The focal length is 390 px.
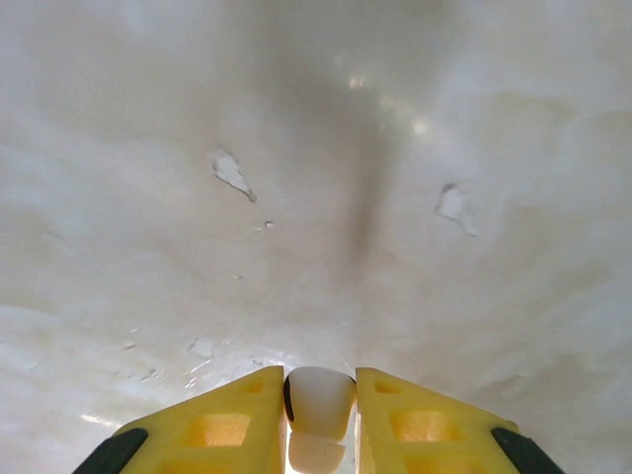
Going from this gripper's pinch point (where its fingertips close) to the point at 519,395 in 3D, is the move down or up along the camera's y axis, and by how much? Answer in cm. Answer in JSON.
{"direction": "down", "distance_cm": 1.9}

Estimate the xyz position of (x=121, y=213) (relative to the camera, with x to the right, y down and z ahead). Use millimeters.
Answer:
(-43, -6, 86)

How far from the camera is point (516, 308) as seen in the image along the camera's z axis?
0.370ft

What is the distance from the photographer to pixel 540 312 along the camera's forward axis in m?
0.115

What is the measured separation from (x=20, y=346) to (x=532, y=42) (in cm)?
14.2

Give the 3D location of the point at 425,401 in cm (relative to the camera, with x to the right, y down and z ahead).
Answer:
(2.1, 3.0, 7.3)

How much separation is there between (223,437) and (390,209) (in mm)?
59

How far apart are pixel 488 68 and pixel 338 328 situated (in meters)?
0.074

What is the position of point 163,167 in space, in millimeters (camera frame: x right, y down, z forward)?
(-32, -15, 81)

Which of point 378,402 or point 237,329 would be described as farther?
point 237,329

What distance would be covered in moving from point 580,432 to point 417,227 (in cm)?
12.8

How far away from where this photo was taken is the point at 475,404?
13.7 cm

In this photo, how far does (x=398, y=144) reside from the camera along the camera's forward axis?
0.272 ft

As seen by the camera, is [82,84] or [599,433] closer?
[82,84]

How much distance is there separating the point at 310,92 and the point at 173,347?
7.8 centimetres

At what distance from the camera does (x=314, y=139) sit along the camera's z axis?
81 millimetres

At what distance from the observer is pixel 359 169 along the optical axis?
85 millimetres

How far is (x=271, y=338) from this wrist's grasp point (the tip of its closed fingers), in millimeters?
23

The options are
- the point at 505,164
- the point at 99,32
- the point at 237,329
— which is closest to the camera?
the point at 99,32

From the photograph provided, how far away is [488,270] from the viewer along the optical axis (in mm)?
104

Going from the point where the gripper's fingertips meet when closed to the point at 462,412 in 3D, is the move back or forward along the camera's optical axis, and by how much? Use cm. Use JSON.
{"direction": "back", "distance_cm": 2.4}

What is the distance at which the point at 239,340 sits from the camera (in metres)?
0.110

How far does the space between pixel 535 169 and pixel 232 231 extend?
7.2 cm

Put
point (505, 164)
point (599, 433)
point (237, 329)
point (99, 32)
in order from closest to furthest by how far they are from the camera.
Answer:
point (99, 32)
point (505, 164)
point (237, 329)
point (599, 433)

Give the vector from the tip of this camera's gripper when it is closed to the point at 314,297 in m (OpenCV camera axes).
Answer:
(-0.001, -0.020, 0.011)

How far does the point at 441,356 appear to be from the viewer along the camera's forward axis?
121 millimetres

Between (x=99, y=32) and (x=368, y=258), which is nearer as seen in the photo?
(x=99, y=32)
